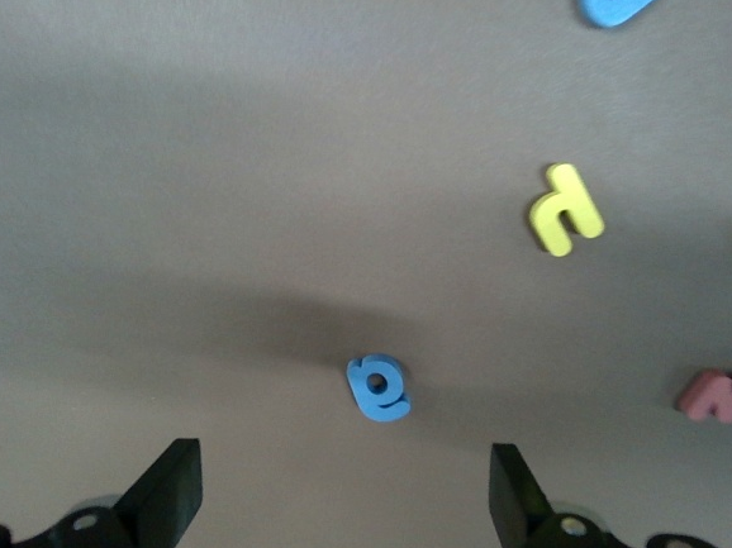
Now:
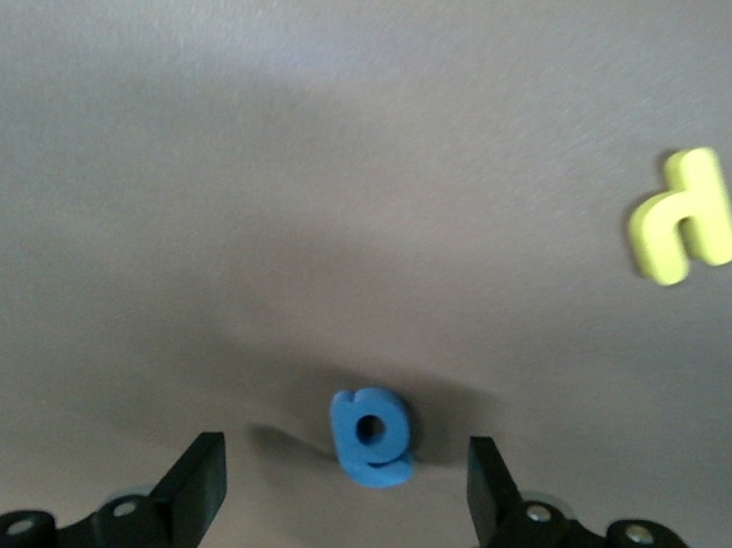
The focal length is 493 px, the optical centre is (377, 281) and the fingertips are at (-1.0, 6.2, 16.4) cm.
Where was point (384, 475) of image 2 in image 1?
[390, 412]
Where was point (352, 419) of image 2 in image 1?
[363, 377]
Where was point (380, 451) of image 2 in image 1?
[386, 396]
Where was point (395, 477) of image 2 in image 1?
[399, 412]
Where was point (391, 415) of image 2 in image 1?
[389, 371]
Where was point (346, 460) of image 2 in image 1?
[362, 404]
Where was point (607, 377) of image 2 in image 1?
[530, 324]
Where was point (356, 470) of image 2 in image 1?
[369, 411]
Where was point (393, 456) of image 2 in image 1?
[395, 398]
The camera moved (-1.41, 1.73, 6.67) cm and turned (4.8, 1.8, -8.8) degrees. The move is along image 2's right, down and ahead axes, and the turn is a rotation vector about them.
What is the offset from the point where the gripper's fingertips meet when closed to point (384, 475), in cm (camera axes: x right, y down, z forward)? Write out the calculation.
Same point in image 1: (390, 412)
Lens distortion: small
With the camera's turn undone = (390, 412) rotated by (-4.8, -1.8, 8.8) degrees = (351, 456)
Shift in x = 351 − 384 = -33 px
Pixels from centre = 351 − 377 = -26 px
Depth = (focal length × move right − pixels from centre × move ahead) / shift = (493 × (-1.41) − (-26) × 6.67) / (-33) = (-695.13 − (-173.42)) / (-33) = -521.71 / (-33) = 15.8 cm
Right of the camera = (x − centre x) × depth / focal length = (384 − 377) × 15.8 / 493 = 0.2 cm
Down from the camera = (y − centre y) × depth / focal length = (475 − 281) × 15.8 / 493 = 6.2 cm
From the fingertips = (right, down, depth) − fingertips = (0.2, 6.2, 15.8) − (-1.0, 6.2, 16.4) = (1.2, 0.0, -0.6) cm
Is that point where the fingertips would close? yes
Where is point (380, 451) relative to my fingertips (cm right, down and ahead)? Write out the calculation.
Same point in image 1: (386, 396)
Lens distortion: small
With the camera's turn undone = (386, 396) rotated by (-4.8, -1.8, 8.8) degrees = (349, 439)
Shift in x = 349 − 380 = -31 px
Pixels from centre = 349 − 377 = -28 px
Depth = (focal length × move right − pixels from centre × move ahead) / shift = (493 × (-1.41) − (-28) × 6.67) / (-31) = (-695.13 − (-186.76)) / (-31) = -508.37 / (-31) = 16.4 cm
Right of the camera = (x − centre x) × depth / focal length = (380 − 377) × 16.4 / 493 = 0.1 cm
Down from the camera = (y − centre y) × depth / focal length = (451 − 281) × 16.4 / 493 = 5.7 cm
From the fingertips = (right, down, depth) − fingertips = (0.1, 5.7, 16.4) − (-1.0, 6.2, 16.4) = (1.1, -0.5, 0.0) cm
Is that point where the fingertips would close? yes
